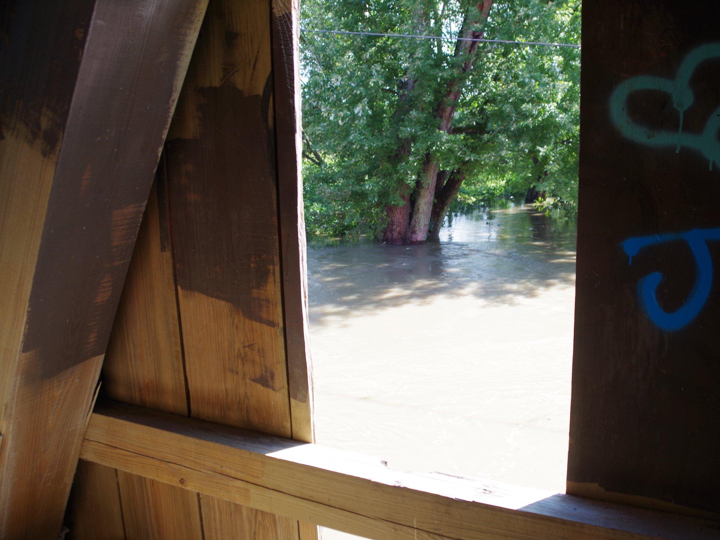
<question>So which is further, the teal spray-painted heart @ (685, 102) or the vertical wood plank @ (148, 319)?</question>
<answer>The vertical wood plank</answer>
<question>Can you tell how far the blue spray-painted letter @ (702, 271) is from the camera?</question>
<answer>4.6 feet</answer>
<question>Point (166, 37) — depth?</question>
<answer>5.1 feet</answer>
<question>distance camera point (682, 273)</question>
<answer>4.6 feet</answer>
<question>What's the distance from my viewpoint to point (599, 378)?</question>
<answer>4.9 feet</answer>
